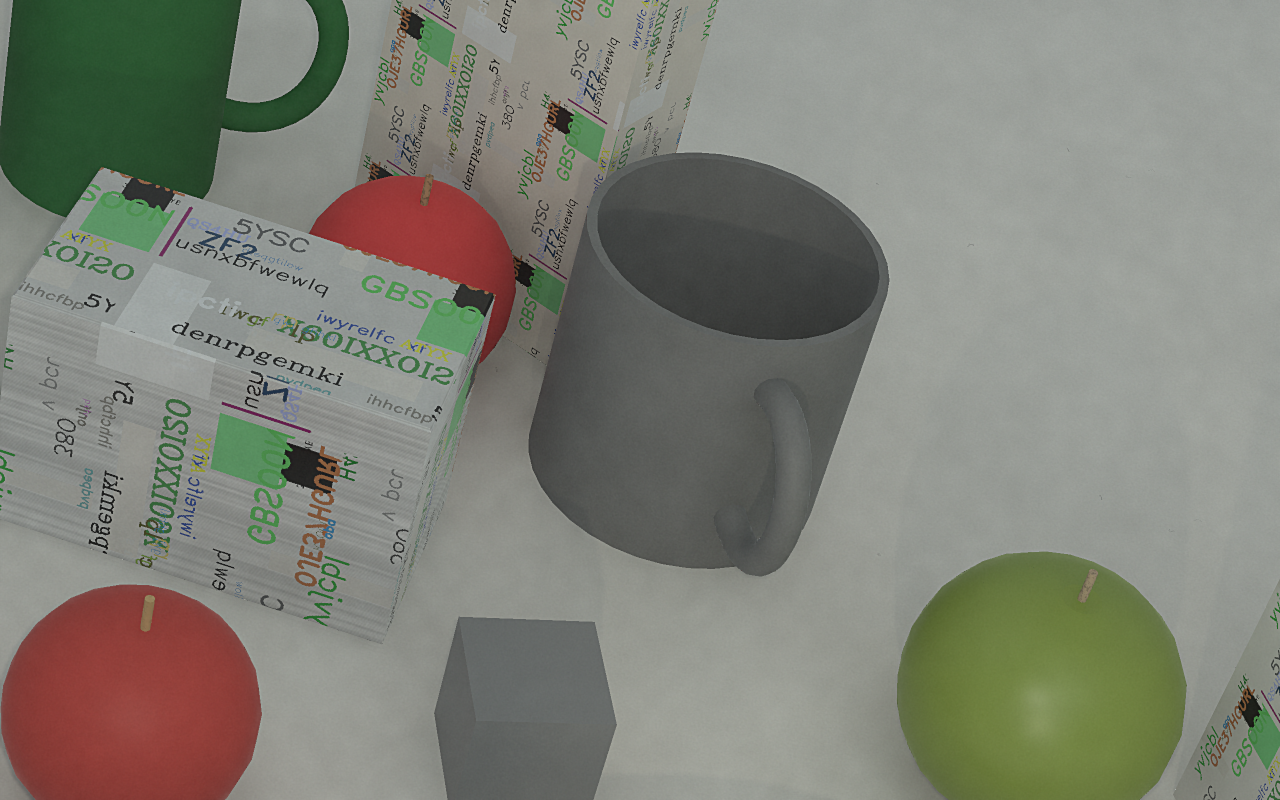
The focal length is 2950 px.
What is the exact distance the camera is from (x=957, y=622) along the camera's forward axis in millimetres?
795

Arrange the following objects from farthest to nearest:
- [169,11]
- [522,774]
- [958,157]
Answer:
[958,157] > [169,11] > [522,774]

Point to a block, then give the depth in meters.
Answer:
[524, 710], 0.767 meters

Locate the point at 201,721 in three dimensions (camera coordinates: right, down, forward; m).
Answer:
(-0.108, 0.079, 0.723)

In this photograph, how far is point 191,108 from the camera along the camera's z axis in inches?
36.44

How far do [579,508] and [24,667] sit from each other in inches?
8.04

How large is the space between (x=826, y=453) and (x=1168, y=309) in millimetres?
210

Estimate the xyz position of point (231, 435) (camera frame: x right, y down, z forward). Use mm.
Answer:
(-110, 10, 792)

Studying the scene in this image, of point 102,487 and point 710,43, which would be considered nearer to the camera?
point 102,487

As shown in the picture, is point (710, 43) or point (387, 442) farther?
point (710, 43)

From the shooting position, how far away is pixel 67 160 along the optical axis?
3.041 feet

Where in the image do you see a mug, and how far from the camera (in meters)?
(689,397), 0.838 meters

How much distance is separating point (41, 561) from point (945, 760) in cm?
25.6

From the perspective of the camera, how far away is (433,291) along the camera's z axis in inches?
32.30

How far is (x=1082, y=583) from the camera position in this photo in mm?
799

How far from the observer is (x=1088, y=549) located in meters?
0.927

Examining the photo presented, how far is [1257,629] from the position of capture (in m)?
0.806

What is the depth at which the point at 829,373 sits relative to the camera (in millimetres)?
845

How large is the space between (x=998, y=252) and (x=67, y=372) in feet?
1.240
